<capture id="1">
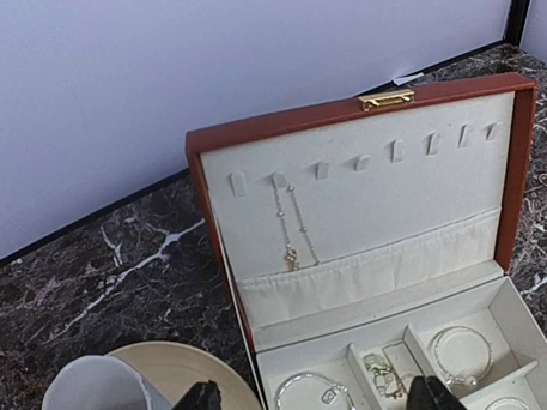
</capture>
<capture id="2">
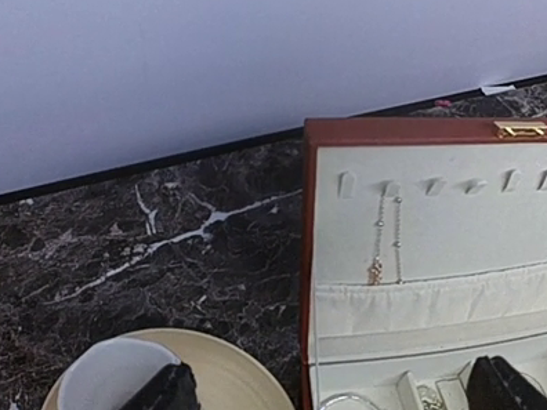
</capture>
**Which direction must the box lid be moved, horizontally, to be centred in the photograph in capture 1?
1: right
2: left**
2

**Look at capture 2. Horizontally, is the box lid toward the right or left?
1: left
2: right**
2

